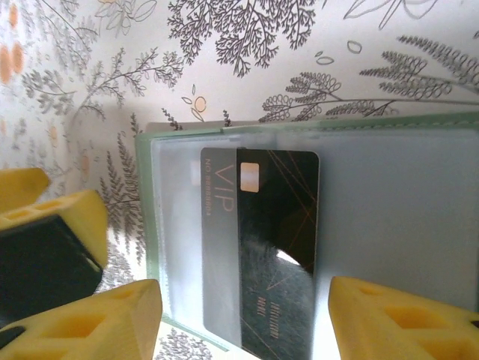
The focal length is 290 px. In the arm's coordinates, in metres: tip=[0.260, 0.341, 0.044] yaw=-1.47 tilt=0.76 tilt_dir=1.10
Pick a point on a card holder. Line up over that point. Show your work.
Card holder: pixel (389, 187)
Where the gripper would land: (285, 268)
Gap right in the image ≈ 0.037 m
Gap up in the image ≈ 0.033 m
Image right, in the arm's axes = (cos(yaw), sin(yaw)) = (cos(-1.47), sin(-1.47)) = (0.101, -0.995)
Image up, in the arm's axes = (-sin(yaw), cos(yaw)) = (0.995, 0.101)
Move = gap right * image right + gap up * image up = 0.037 * (0.101, -0.995) + 0.033 * (0.995, 0.101) = (0.037, -0.033) m
Goal = tip + move = (0.260, 0.341) + (0.037, -0.033) = (0.297, 0.308) m
Length of the move = sqrt(0.037^2 + (-0.033)^2) = 0.050 m
Lined up before moving (within 0.02 m)? 0.050 >= 0.02, so no
